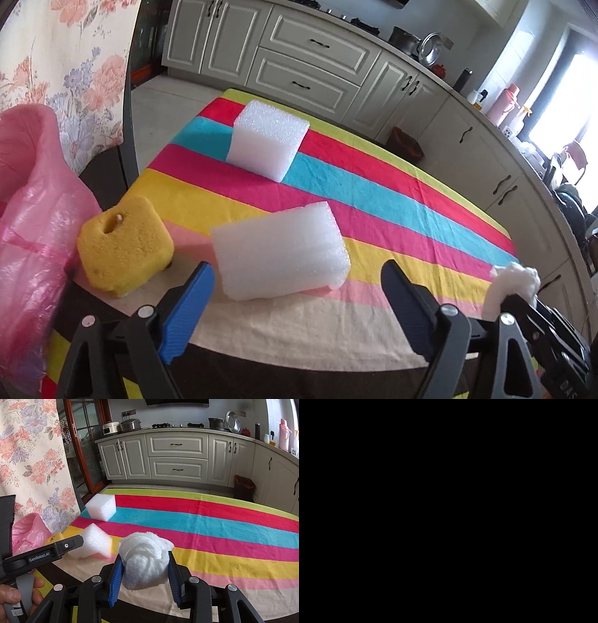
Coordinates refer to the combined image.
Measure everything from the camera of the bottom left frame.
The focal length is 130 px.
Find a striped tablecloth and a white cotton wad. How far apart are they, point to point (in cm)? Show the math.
Striped tablecloth: pixel (228, 552), depth ≈ 21.4 cm
White cotton wad: pixel (144, 561), depth ≈ 10.0 cm
Difference in the image plane ≈ 16.8 cm
Depth difference = 21.4 - 10.0 = 11.4 cm
Total distance = sqrt(difference in the image plane^2 + depth difference^2) = sqrt(16.8^2 + 11.4^2) = 20.3 cm
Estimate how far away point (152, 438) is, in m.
1.312
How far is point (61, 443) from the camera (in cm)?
47.3
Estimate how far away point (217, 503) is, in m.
0.328
